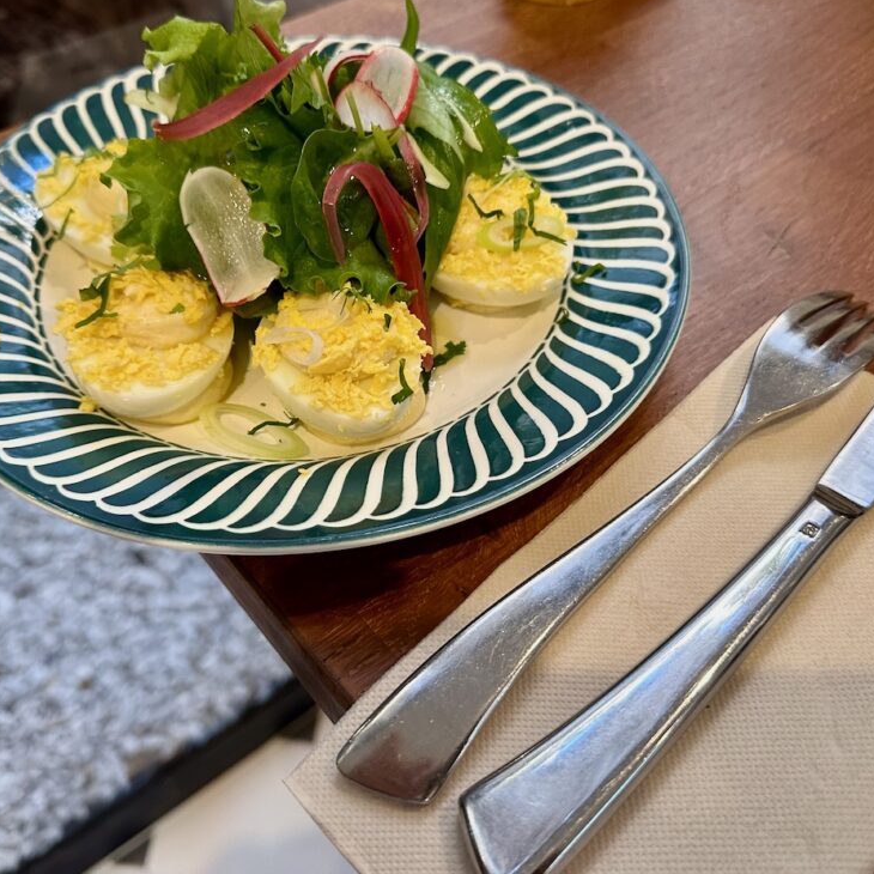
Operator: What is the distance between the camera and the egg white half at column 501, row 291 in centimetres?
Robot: I'd say 39.7 centimeters.
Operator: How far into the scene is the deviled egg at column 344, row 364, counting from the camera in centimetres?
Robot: Approximately 36.5 centimeters.
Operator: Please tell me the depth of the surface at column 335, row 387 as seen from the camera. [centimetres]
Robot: The surface at column 335, row 387 sits about 36.5 centimeters away.
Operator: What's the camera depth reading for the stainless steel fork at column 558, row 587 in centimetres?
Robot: Its depth is about 32.3 centimeters.
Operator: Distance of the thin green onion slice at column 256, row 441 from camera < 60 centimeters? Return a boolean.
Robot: true
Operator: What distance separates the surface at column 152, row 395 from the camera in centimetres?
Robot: It's 37.3 centimeters away.
